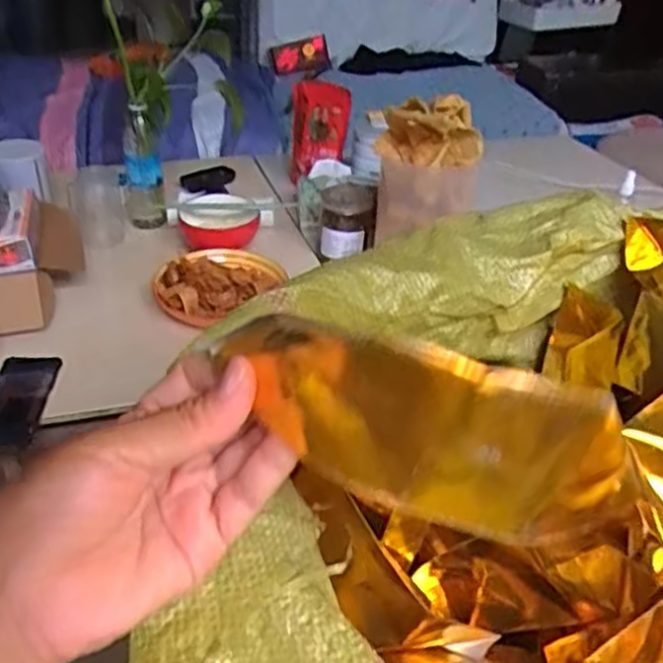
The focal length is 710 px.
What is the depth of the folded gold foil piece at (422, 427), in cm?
23.3
